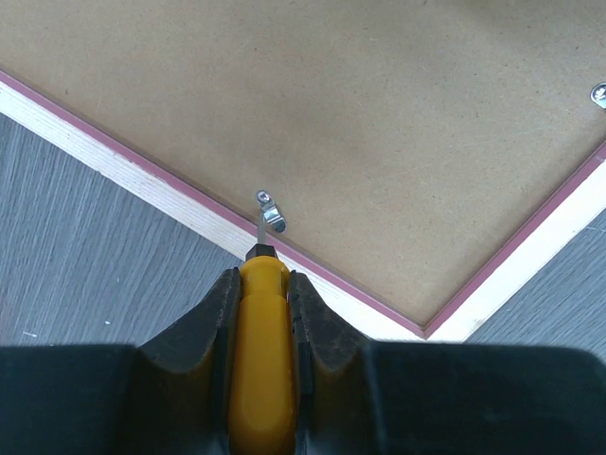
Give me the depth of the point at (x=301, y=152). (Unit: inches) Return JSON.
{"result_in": 7.6}
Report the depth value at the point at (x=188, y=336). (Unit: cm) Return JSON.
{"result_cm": 8.3}
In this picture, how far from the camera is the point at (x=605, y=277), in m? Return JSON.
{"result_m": 0.208}
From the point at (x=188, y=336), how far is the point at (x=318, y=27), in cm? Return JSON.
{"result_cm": 14.1}
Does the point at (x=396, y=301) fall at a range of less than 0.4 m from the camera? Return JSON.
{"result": true}
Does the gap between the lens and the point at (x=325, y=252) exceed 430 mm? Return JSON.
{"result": false}
